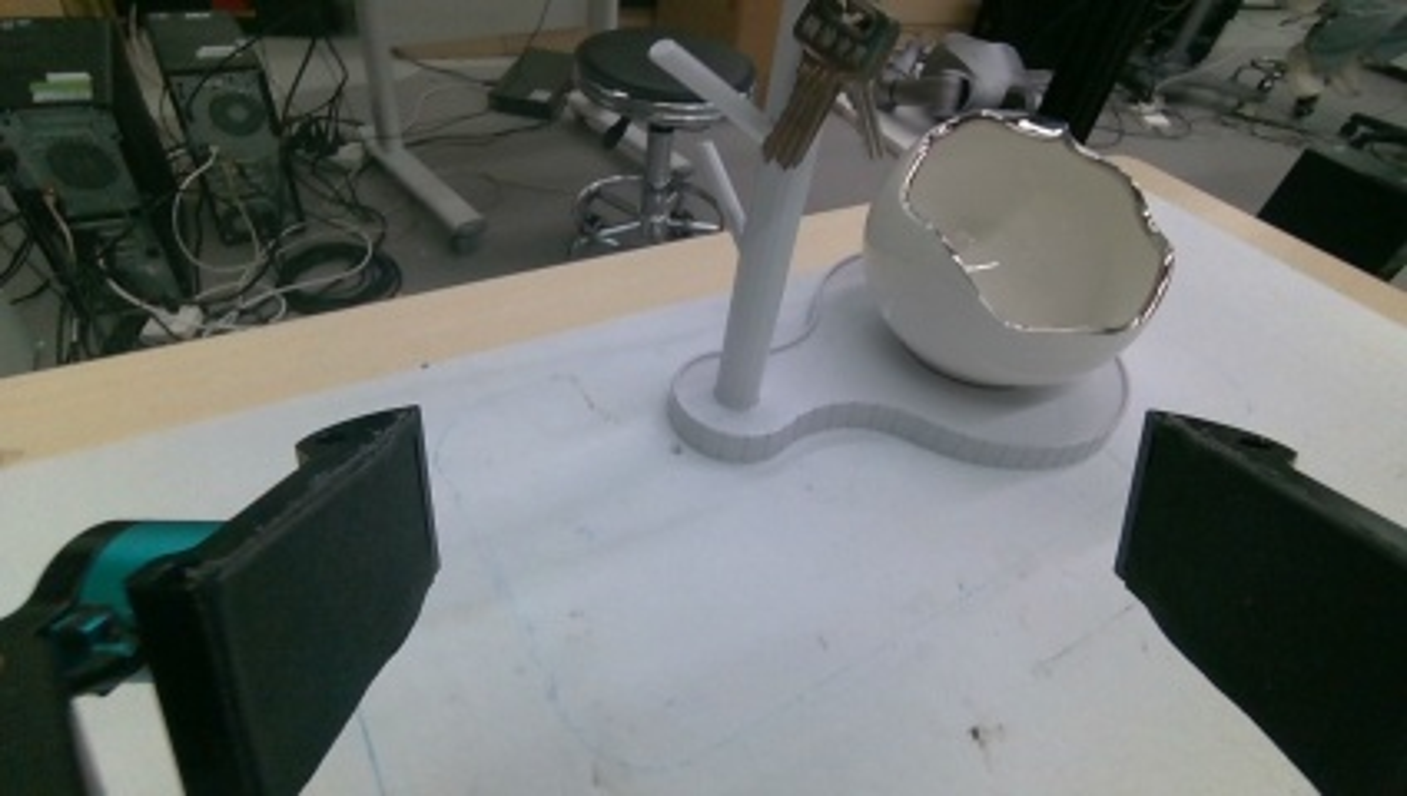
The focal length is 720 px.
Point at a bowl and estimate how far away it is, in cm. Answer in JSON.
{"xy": [1017, 253], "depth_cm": 37.8}
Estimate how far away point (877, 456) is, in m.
0.326
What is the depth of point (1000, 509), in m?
0.312
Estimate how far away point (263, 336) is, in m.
0.347
